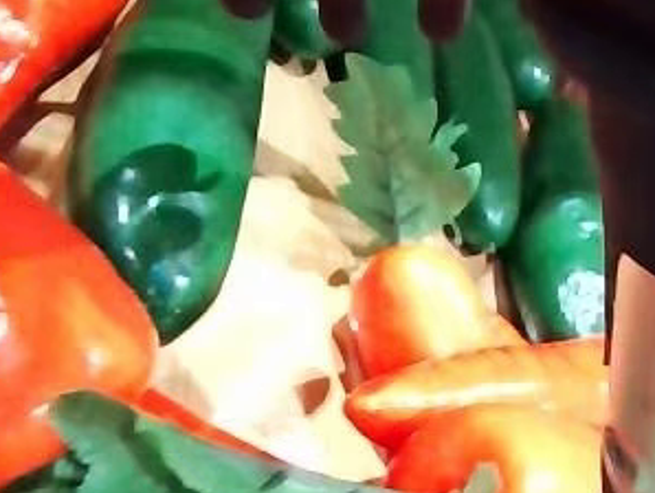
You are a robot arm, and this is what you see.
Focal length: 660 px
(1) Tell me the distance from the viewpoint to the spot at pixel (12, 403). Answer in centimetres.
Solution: 13.4 cm
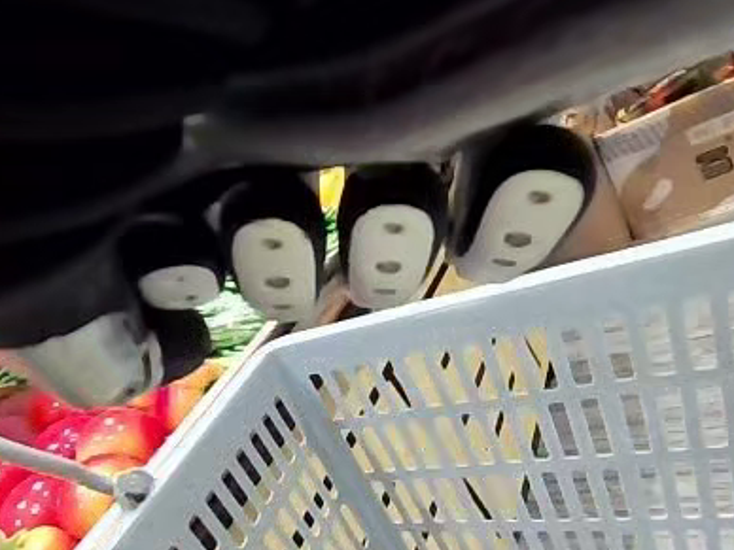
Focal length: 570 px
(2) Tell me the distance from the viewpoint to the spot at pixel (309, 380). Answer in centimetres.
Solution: 31.2 cm
